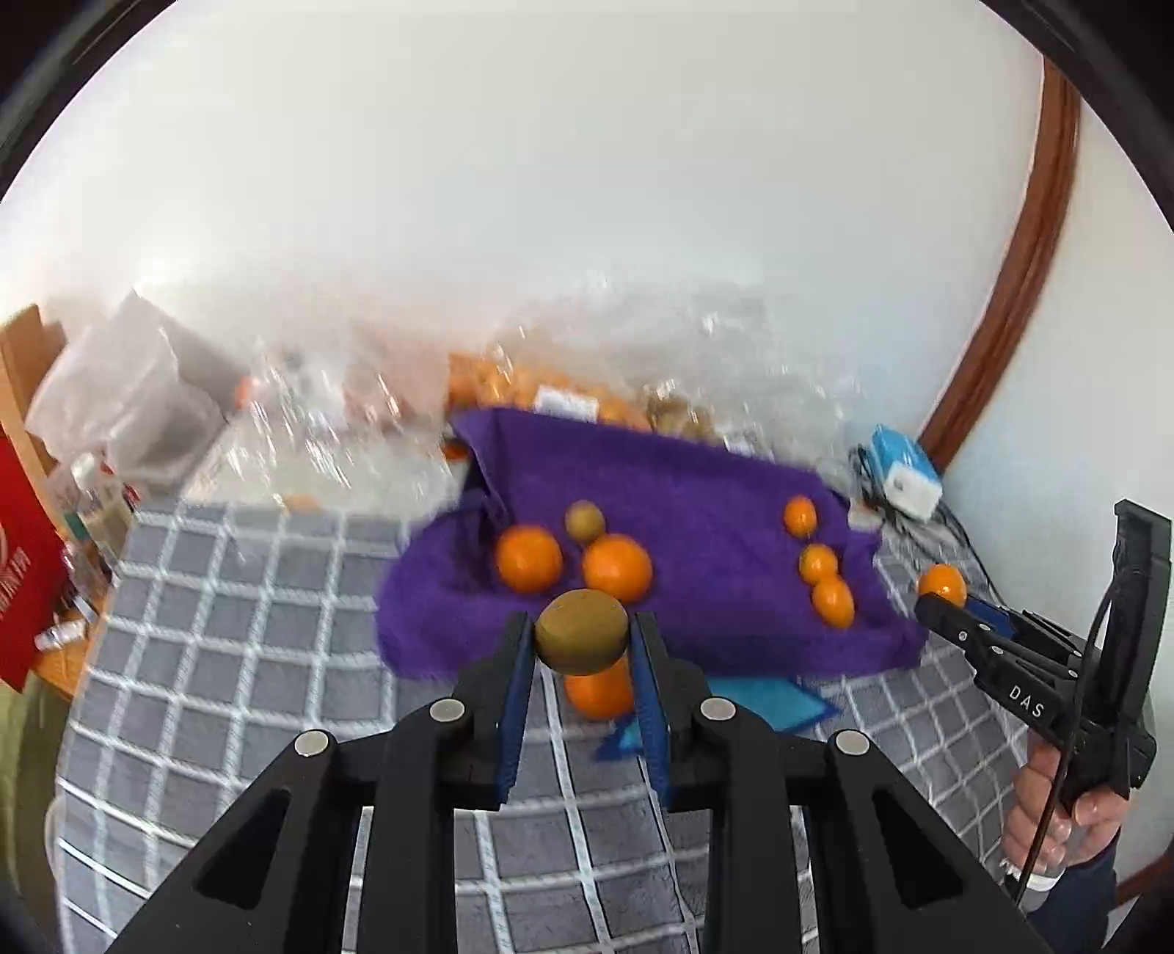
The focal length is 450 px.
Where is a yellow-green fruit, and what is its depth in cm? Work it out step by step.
Pixel: (580, 634)
Opposite edges: (535, 632), (627, 632)
Size in the image = 627 - 535 = 92 px
True size ≈ 2.4 cm
Distance = focal length × true size / size in the image = 450 × 2.4 / 92 = 11.7 cm
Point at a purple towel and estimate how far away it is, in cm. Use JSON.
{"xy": [731, 601], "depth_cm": 30.5}
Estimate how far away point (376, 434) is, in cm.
31.0
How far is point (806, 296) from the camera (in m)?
0.462
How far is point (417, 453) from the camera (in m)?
0.313
